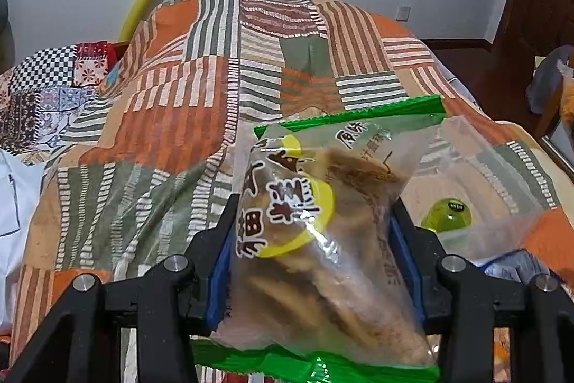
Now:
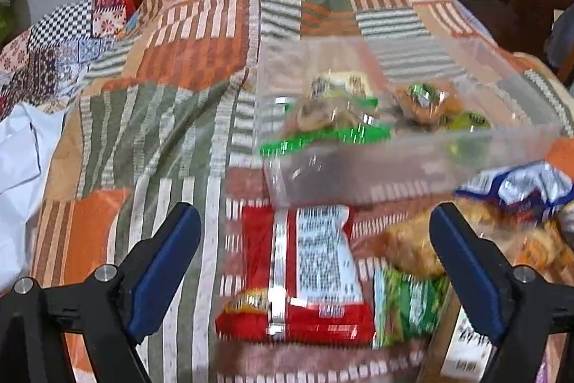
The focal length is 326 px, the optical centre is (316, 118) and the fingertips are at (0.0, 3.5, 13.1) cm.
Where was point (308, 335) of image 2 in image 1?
out of view
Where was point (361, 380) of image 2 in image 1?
out of view
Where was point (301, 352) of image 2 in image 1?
out of view
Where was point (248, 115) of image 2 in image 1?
[225, 200]
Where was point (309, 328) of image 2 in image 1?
out of view
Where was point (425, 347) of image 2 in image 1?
out of view
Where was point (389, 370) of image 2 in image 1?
out of view
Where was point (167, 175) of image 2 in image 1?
[145, 261]
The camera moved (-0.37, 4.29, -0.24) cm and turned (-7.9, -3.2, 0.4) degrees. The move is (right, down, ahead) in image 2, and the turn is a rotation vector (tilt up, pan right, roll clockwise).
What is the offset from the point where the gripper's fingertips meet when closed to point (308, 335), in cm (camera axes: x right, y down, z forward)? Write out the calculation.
Same point in image 1: out of view, so can't triangulate
Estimated depth ≈ 15.2 cm
Right of the camera ≈ -0.4 cm
Down from the camera ≈ 12.1 cm
From the fingertips = (right, down, depth) − fingertips = (-0.4, 12.1, 15.2) − (0.0, 3.5, 13.1) = (-0.4, 8.6, 2.1) cm
Between the fingers? no
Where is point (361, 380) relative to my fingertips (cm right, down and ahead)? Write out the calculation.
Same point in image 1: out of view, so can't triangulate
Estimated depth ≈ 14.9 cm
Right of the camera ≈ 2.7 cm
Down from the camera ≈ 15.9 cm
From the fingertips = (right, down, depth) − fingertips = (2.7, 15.9, 14.9) − (0.0, 3.5, 13.1) = (2.7, 12.4, 1.8) cm
Between the fingers? no
